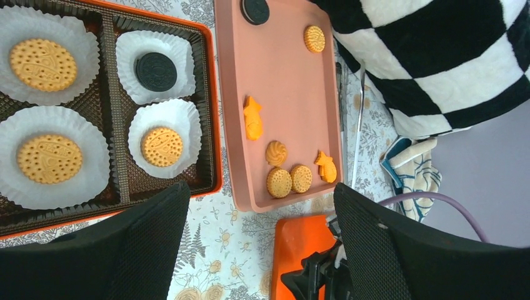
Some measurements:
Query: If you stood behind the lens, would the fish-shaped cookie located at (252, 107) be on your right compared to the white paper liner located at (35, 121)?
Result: Yes
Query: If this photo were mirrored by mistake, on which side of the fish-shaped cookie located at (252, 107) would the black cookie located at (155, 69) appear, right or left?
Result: Right
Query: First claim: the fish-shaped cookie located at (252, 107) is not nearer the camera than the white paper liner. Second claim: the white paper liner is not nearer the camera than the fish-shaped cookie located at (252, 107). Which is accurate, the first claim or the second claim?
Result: The first claim
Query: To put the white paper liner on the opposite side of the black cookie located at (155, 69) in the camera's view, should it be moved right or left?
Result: Right
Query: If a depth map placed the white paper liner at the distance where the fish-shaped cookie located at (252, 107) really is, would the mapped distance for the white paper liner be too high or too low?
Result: Too high
